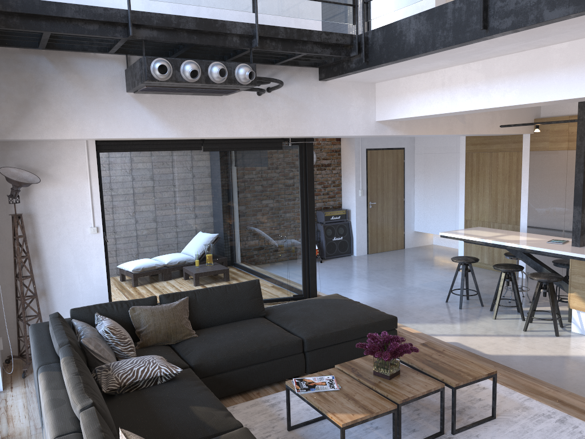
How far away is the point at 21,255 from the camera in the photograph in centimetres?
475

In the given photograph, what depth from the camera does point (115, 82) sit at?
4.62 metres

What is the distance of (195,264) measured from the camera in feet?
20.4

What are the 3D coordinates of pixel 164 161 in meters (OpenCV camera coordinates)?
(-1.51, -0.78, 5.98)

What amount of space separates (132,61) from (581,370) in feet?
16.5

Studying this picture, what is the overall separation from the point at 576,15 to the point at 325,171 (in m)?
7.04

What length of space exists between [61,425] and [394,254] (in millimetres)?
8382

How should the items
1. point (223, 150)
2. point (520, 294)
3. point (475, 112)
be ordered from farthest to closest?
point (520, 294), point (223, 150), point (475, 112)

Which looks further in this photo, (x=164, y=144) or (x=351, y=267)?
(x=351, y=267)

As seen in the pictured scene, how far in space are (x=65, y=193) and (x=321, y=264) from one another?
18.0 ft

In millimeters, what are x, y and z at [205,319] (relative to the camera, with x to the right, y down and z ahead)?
(-764, 811, 4440)

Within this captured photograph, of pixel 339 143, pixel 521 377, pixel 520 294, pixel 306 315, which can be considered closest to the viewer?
pixel 521 377

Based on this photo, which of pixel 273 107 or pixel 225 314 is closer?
pixel 225 314

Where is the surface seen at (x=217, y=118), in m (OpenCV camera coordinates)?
(-0.76, -1.10, 5.14)

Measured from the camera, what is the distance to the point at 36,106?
14.2 ft

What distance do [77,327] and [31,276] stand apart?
3.80 ft

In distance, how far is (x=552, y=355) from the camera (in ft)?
16.5

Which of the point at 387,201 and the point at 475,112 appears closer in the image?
the point at 475,112

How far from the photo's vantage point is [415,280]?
8.08 metres

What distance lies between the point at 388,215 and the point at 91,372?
7.91 metres

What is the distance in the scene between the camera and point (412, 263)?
932cm

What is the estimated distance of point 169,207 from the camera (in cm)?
605

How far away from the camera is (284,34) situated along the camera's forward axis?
4610 mm
